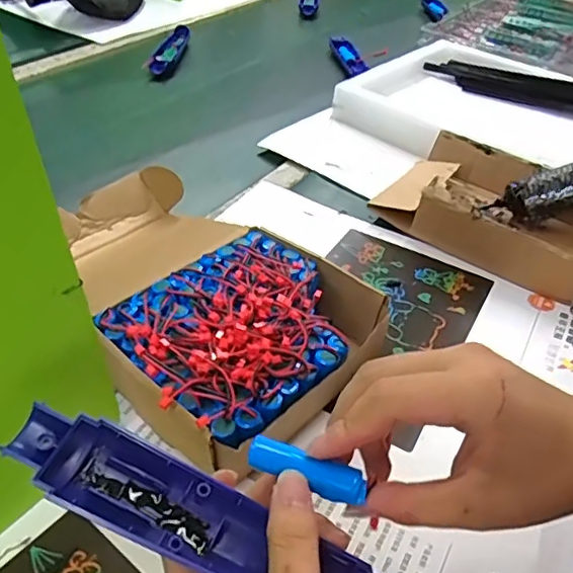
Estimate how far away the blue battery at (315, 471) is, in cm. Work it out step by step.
Endpoints: (248, 450), (368, 493)
Actual size ~ 5.6 cm
Size in pixels = sqrt((368 - 248)**2 + (493 - 450)**2) = 127 px
Focal length ~ 580 px
Depth = focal length * actual size / size in pixels = 580 * 5.6 / 127 = 25.6 cm
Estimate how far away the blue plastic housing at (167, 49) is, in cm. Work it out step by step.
Endpoints: (189, 29), (152, 77)
Actual size ~ 9.4 cm
Size in pixels = sqrt((189 - 152)**2 + (77 - 29)**2) = 61 px
Depth = focal length * actual size / size in pixels = 580 * 9.4 / 61 = 89.4 cm
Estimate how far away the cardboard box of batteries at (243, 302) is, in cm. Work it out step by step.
Endpoints: (59, 211), (348, 380)
Actual size ~ 26.2 cm
Size in pixels = sqrt((348 - 59)**2 + (380 - 211)**2) = 335 px
Depth = focal length * actual size / size in pixels = 580 * 26.2 / 335 = 45.4 cm
